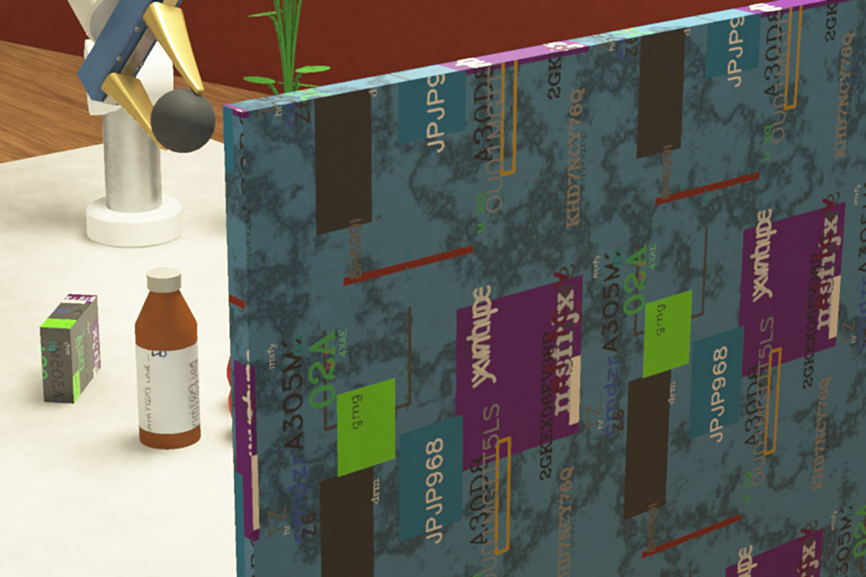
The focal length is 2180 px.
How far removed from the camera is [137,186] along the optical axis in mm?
2406

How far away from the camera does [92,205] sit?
8.018ft

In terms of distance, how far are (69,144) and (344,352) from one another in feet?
13.735

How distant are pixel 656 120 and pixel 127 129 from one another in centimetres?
105.4

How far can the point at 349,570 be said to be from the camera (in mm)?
1375

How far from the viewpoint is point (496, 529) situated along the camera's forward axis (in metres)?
1.452

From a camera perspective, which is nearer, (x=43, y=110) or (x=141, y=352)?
(x=141, y=352)

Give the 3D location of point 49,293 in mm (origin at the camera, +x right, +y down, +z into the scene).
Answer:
(-399, 5, 2268)

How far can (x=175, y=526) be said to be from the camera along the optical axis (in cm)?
174.0

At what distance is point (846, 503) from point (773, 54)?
0.391m

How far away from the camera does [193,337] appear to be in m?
1.868

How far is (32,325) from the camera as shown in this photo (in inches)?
85.65

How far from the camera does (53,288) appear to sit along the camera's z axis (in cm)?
228.1

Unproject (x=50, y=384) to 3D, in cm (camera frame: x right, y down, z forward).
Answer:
(-34.7, 8.7, 197.9)

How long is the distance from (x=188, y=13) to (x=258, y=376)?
4808 millimetres

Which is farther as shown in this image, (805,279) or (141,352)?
(141,352)

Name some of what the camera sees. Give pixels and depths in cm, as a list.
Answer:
- bottle (167, 364): 185.9 cm
- box (70, 348): 196.4 cm

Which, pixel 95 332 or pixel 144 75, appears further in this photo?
pixel 144 75
